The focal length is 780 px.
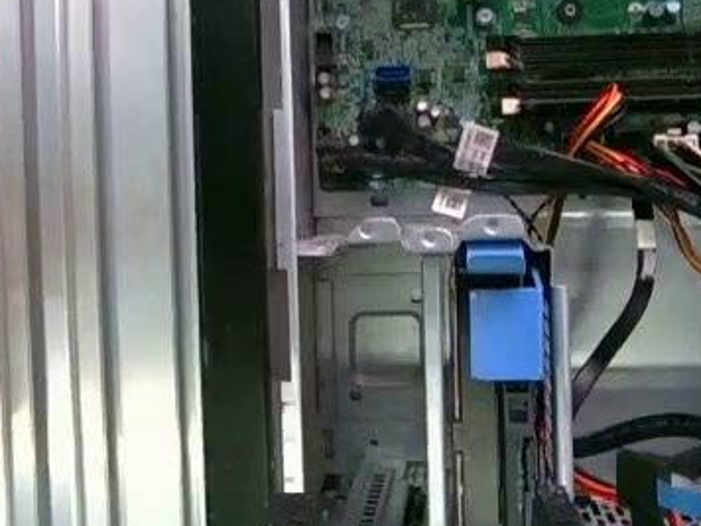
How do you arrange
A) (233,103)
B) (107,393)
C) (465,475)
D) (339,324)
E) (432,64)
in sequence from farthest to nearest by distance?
1. (107,393)
2. (339,324)
3. (432,64)
4. (465,475)
5. (233,103)

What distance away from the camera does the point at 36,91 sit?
1.325ft

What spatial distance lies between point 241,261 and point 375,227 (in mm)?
40

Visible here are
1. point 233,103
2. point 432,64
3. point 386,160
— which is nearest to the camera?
point 233,103

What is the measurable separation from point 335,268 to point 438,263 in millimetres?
161

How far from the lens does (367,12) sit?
360 mm

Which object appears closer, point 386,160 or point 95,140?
point 386,160

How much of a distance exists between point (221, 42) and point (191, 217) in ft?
0.633

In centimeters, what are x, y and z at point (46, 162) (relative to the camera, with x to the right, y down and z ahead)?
(-15.7, -5.2, 40.6)

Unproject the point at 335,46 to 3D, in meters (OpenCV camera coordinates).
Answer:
(-0.007, -0.100, 0.357)

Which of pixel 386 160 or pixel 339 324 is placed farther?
pixel 339 324

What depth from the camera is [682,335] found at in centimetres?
36.9

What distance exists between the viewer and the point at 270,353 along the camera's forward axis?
22.1 centimetres

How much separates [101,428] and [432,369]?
0.242m

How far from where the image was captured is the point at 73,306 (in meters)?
0.413

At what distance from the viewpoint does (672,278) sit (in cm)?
36.7

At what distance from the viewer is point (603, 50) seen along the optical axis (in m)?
0.341

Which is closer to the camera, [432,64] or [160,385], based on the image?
[432,64]

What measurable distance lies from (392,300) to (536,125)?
108 mm

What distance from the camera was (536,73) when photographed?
345 millimetres

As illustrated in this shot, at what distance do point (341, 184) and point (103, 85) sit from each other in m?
0.137

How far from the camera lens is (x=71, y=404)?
41.4 centimetres

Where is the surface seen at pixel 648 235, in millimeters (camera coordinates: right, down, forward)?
(119, -11, 307)
